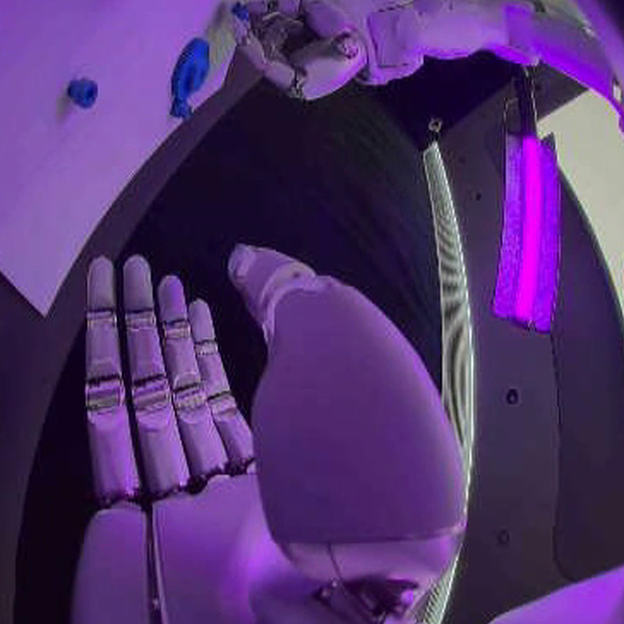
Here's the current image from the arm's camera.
the depth at pixel (74, 235)? about 12.7 centimeters
At what distance from the camera does pixel (151, 153) appear? about 20.9 centimeters
Pick the nearer of pixel (167, 126) and pixel (105, 126). pixel (105, 126)
Estimate depth: pixel (96, 184). about 13.2 centimeters
Any idea how far pixel (96, 184) is from pixel (91, 134)? about 4.7 centimeters
